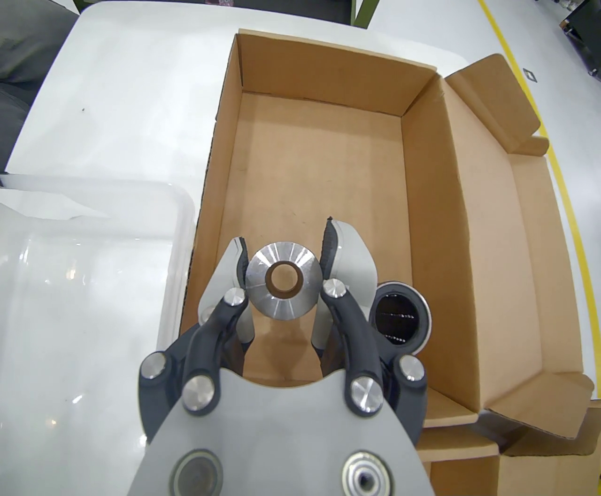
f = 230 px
- What's the depth to the surface at <234, 220>? No need to be exact. Don't use digits.
- Twenty-three centimetres
- Camera-wise, the dark sleeve at <398, 321> or the cardboard box at <328, 80>, which is closer?
- The dark sleeve
- What distance separates the dark sleeve at <398, 321> from the surface at <389, 292>? No need to be exact. Don't use digits.
- Three centimetres
- Depth estimate for the surface at <183, 66>, please. No need to be exact. Don't use digits.
- Twenty-seven centimetres
- Length of the straight line joining the cardboard box at <328, 80> and the surface at <473, 97>? No need to be exact. Don't use digits.
- Seventeen centimetres
- Would you say the surface at <491, 375> is behind the surface at <473, 97>, depth-wise, from the camera's view? Return a boolean.
- False
